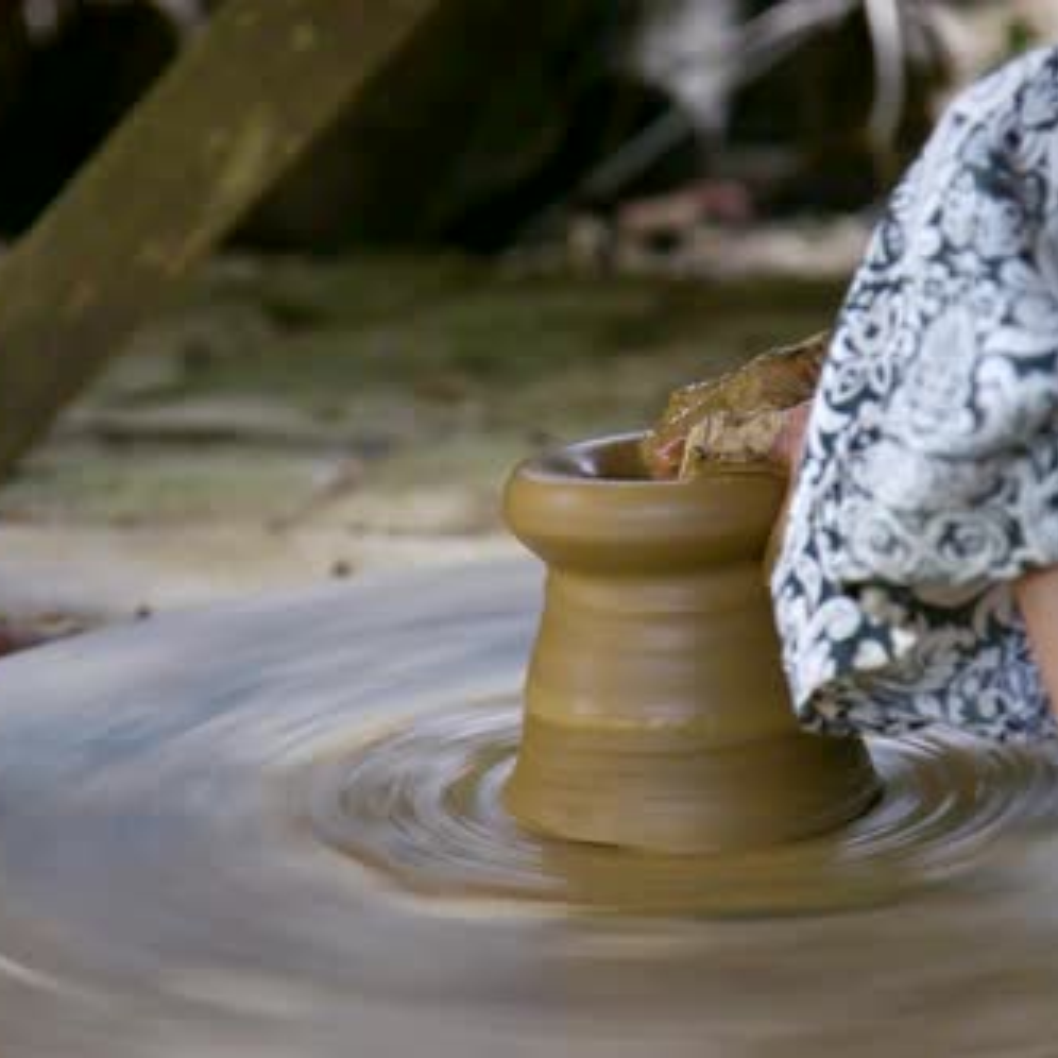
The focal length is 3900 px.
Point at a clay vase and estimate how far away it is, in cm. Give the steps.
Pixel: (664, 667)
Opposite edges: (584, 444), (728, 849)
Size in the image = √((728 - 584)² + (849 - 444)²) = 430 px
Real size ≈ 17.0 cm
Depth = focal length × real size / size in the image = 3900 × 17.0 / 430 = 154.2 cm
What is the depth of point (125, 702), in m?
1.782
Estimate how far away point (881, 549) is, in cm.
127.4
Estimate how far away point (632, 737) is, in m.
1.550
